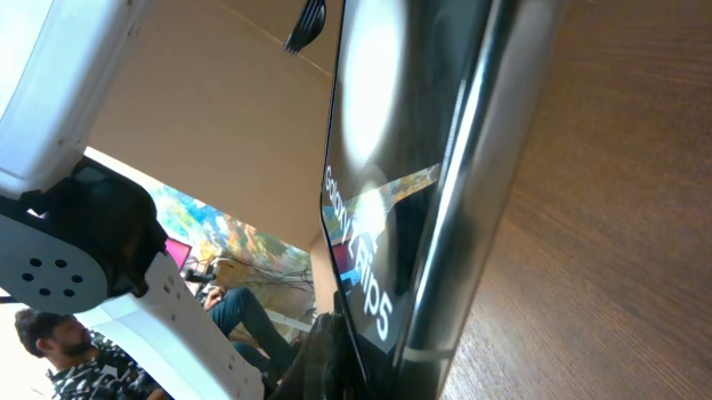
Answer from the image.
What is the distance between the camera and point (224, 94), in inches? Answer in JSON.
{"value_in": 31.1}
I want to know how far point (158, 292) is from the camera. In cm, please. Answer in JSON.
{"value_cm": 28.4}
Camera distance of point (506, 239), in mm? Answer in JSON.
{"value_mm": 393}
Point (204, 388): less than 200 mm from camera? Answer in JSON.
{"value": false}
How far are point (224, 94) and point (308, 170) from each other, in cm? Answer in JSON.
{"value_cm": 25.0}
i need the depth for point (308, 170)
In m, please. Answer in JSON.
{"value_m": 0.886}
